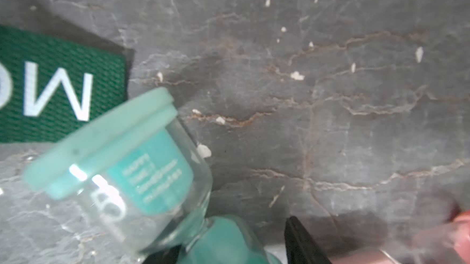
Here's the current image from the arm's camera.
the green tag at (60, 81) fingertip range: 9.8 cm
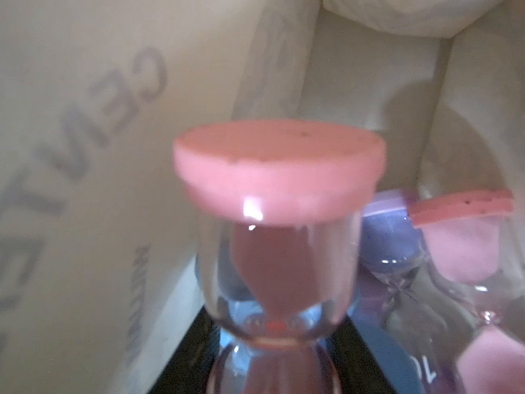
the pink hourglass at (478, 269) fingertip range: 8.8 cm
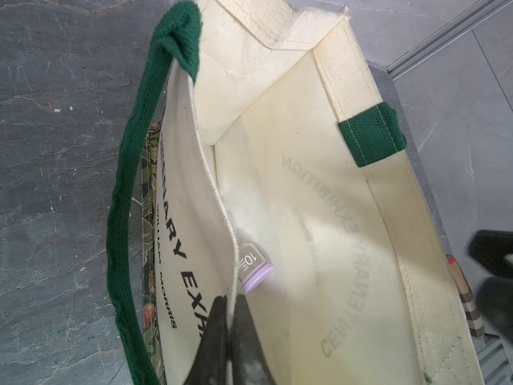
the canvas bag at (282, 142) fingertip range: 17.4 cm
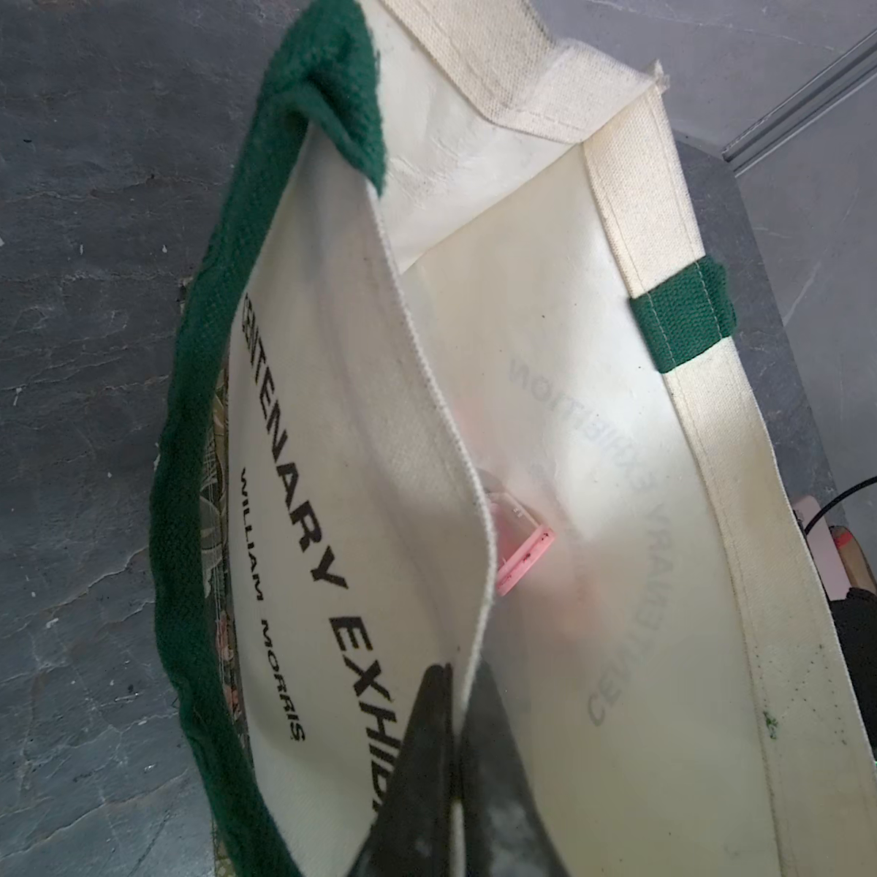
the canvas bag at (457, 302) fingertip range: 18.5 cm
